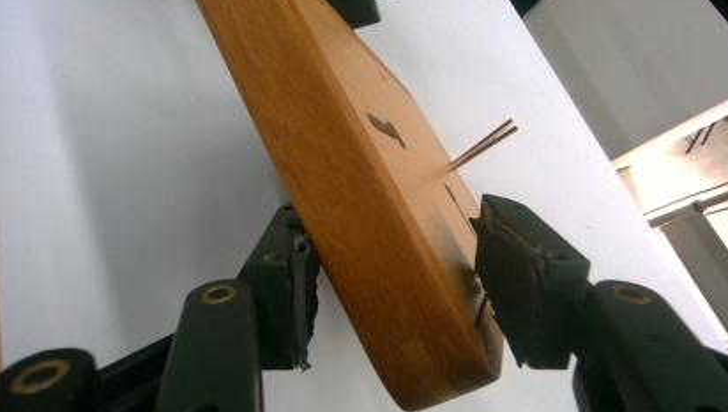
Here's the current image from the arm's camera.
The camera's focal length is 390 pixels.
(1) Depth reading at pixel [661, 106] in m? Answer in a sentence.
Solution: From the lens, pixel [661, 106] is about 1.374 m away.
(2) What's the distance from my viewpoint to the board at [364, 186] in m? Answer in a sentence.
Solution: The z-distance from the camera to the board at [364, 186] is 0.074 m.
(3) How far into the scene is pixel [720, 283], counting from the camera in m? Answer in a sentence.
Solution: In this image, the depth of pixel [720, 283] is roughly 1.297 m.
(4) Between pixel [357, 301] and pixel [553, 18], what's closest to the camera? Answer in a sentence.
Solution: Of pixel [553, 18] and pixel [357, 301], the one nearer the lens is pixel [357, 301].
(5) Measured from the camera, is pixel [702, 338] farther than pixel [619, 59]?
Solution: no
